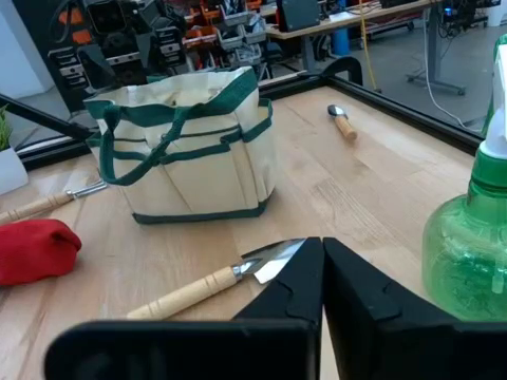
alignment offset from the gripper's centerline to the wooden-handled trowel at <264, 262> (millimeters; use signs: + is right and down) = (-31, 117)
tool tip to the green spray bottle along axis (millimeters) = 86
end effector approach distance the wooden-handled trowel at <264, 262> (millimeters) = 177
